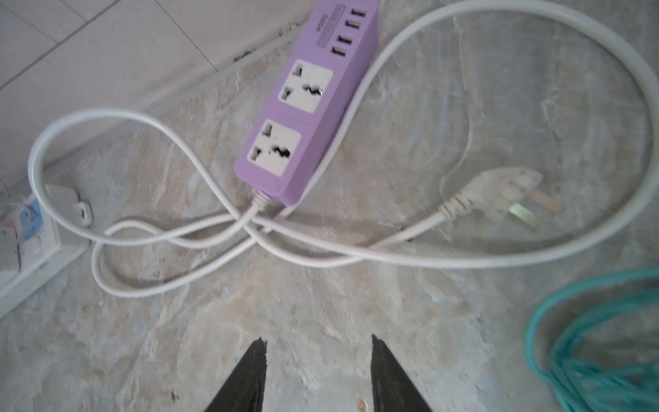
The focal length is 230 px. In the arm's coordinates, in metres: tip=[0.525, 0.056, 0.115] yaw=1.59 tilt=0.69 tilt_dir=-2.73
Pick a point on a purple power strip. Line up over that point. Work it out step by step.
Purple power strip: at (296, 125)
Spot straight below the gripper: (350, 309)
Offset right in the picture ~ -0.032 m
Offset up in the picture ~ 0.132 m
Picture right, in the arm's axes = (cos(yaw), sin(yaw)) = (cos(1.59), sin(1.59)) = (-0.019, 1.000)
Picture up, in the arm's axes = (-sin(yaw), cos(yaw)) = (-1.000, -0.019)
Move = offset right * picture right + offset up * picture up = -0.032 * (-0.019, 1.000) + 0.132 * (-1.000, -0.019) = (-0.131, -0.035) m
Goal = tip + move = (0.525, 0.056) + (-0.131, -0.035) = (0.394, 0.021) m
Length of the move = sqrt((-0.131)**2 + (-0.035)**2) = 0.136 m
Lined up before moving (within 0.02 m)? 0.136 >= 0.02, so no
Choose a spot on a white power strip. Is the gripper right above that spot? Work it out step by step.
White power strip: at (46, 246)
Spot straight below the gripper: (350, 309)
Offset right in the picture ~ -0.315 m
Offset up in the picture ~ 0.052 m
Picture right, in the arm's axes = (cos(yaw), sin(yaw)) = (cos(1.59), sin(1.59)) = (-0.019, 1.000)
Picture up, in the arm's axes = (-sin(yaw), cos(yaw)) = (-1.000, -0.019)
Move = offset right * picture right + offset up * picture up = -0.315 * (-0.019, 1.000) + 0.052 * (-1.000, -0.019) = (-0.046, -0.316) m
Goal = tip + move = (0.525, 0.056) + (-0.046, -0.316) = (0.479, -0.260) m
Length of the move = sqrt((-0.046)**2 + (-0.316)**2) = 0.319 m
Lined up (within 0.02 m)? 0.319 >= 0.02, so no
